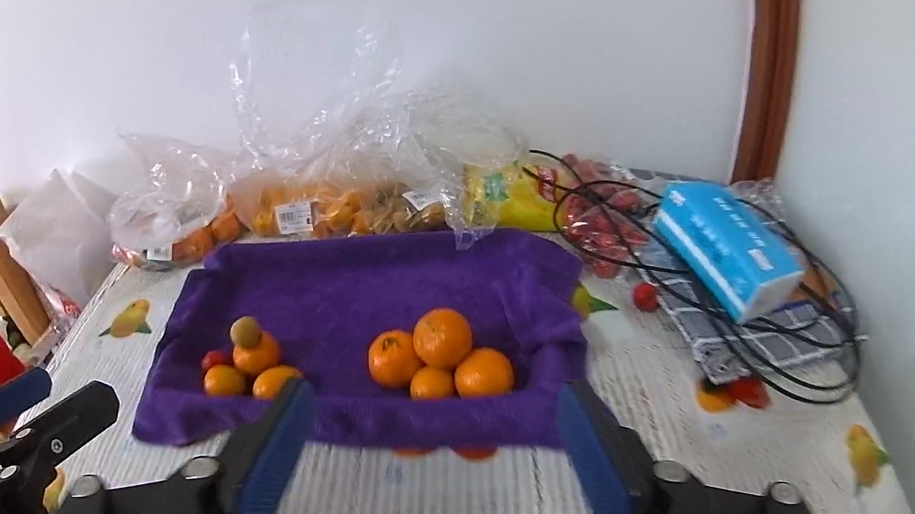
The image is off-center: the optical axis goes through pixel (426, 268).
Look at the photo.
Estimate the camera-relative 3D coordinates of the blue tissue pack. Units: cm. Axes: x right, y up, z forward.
(27.6, 1.0, 31.0)
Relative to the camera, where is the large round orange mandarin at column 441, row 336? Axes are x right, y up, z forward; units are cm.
(0.3, -4.3, 29.8)
